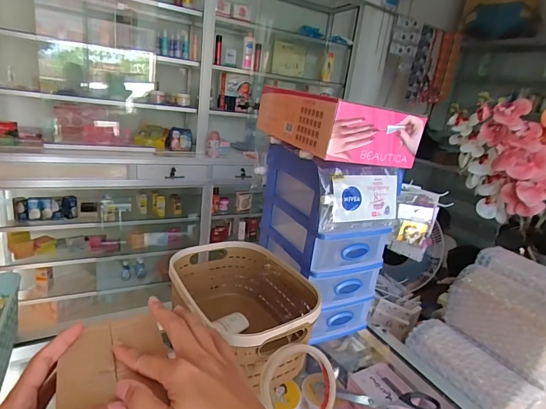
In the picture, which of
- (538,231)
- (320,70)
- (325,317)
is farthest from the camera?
(320,70)

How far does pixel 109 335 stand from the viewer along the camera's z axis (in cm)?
32.1

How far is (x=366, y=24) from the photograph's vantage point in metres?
2.070

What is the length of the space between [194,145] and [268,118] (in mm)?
1395

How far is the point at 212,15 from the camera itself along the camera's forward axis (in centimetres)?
162.9

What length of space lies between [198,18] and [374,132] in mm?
1725

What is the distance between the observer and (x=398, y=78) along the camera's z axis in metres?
2.459

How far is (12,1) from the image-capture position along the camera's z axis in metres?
1.524

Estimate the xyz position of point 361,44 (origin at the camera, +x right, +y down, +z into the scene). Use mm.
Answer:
(539, -970, 2115)

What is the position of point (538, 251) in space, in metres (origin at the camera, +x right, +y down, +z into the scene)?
(0.745, 0.133, 0.975)

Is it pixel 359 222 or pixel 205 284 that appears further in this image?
pixel 205 284

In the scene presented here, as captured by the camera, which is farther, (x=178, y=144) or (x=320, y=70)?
(x=320, y=70)

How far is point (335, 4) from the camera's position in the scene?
2038mm

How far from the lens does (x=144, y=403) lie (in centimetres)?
24.5

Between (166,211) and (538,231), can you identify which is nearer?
(538,231)

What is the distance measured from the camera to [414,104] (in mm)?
2533

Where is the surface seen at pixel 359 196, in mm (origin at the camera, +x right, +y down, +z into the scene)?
(110, -10, 442)

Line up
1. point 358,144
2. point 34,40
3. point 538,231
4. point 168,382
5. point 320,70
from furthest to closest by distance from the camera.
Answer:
point 320,70
point 34,40
point 538,231
point 358,144
point 168,382

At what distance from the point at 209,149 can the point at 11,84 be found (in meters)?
0.892

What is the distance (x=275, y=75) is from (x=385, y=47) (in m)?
0.747

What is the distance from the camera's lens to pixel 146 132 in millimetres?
1832

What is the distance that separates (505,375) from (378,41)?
2.150m

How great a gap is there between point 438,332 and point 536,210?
2.081 feet
